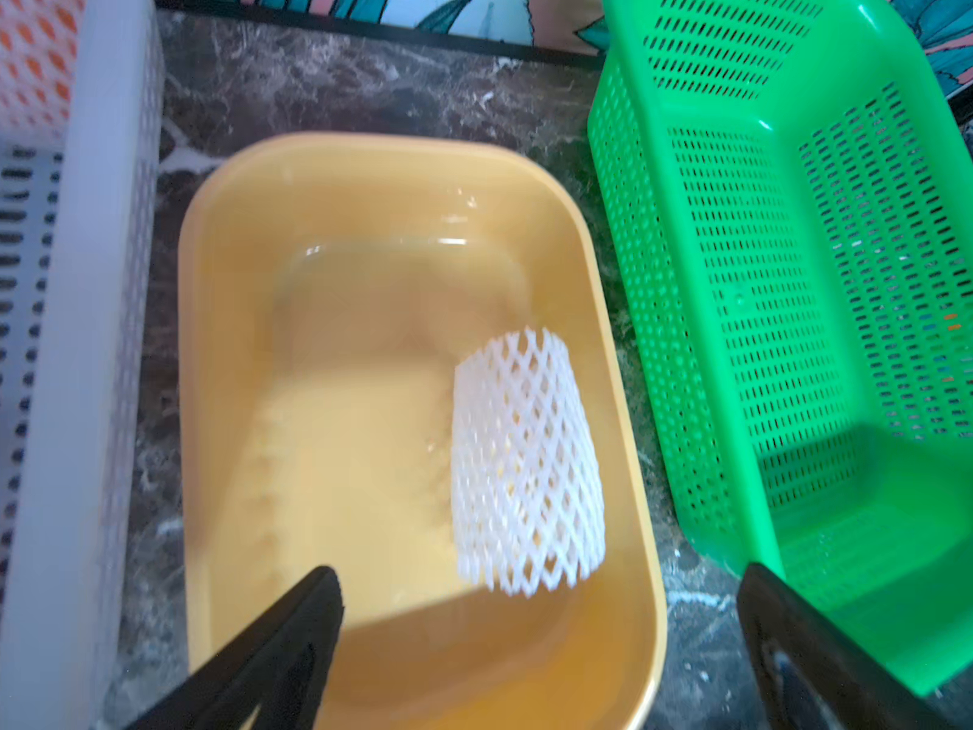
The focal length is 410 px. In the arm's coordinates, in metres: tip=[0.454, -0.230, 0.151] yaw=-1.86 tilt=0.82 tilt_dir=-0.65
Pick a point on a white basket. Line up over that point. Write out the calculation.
White basket: pixel (65, 396)
Where the gripper would land: (462, 540)
Error right in the picture: about -0.106 m
Error up in the picture: about 0.040 m
Picture right, in the arm's axes = (cos(yaw), sin(yaw)) = (cos(-1.86), sin(-1.86)) = (-0.285, -0.958)
Picture up, in the arm's axes = (-sin(yaw), cos(yaw)) = (0.958, -0.285)
Move = error right * picture right + error up * picture up = -0.106 * (-0.285, -0.958) + 0.040 * (0.958, -0.285) = (0.069, 0.090) m
Target = tip + move = (0.454, -0.230) + (0.069, 0.090) = (0.523, -0.140) m
Distance to move = sqrt(0.069^2 + 0.090^2) = 0.113 m
Already lined up (within 0.02 m)? 0.113 >= 0.02, so no
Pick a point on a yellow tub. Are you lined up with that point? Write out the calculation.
Yellow tub: pixel (369, 252)
Where the gripper would land: (462, 540)
Error right in the picture: about -0.052 m
Error up in the picture: about 0.135 m
Picture right, in the arm's axes = (cos(yaw), sin(yaw)) = (cos(-1.86), sin(-1.86)) = (-0.285, -0.958)
Picture up, in the arm's axes = (-sin(yaw), cos(yaw)) = (0.958, -0.285)
Move = error right * picture right + error up * picture up = -0.052 * (-0.285, -0.958) + 0.135 * (0.958, -0.285) = (0.144, 0.011) m
Target = tip + move = (0.454, -0.230) + (0.144, 0.011) = (0.598, -0.219) m
Distance to move = sqrt(0.144^2 + 0.011^2) = 0.144 m
Lined up (within 0.02 m)? 0.144 >= 0.02, so no
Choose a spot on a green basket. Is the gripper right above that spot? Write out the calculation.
Green basket: pixel (871, 442)
Where the gripper would land: (462, 540)
Error right in the picture: about 0.325 m
Error up in the picture: about 0.049 m
Picture right, in the arm's axes = (cos(yaw), sin(yaw)) = (cos(-1.86), sin(-1.86)) = (-0.285, -0.958)
Picture up, in the arm's axes = (-sin(yaw), cos(yaw)) = (0.958, -0.285)
Move = error right * picture right + error up * picture up = 0.325 * (-0.285, -0.958) + 0.049 * (0.958, -0.285) = (-0.046, -0.325) m
Target = tip + move = (0.454, -0.230) + (-0.046, -0.325) = (0.408, -0.555) m
Distance to move = sqrt((-0.046)^2 + (-0.325)^2) = 0.328 m
Lined up (within 0.02 m)? 0.328 >= 0.02, so no
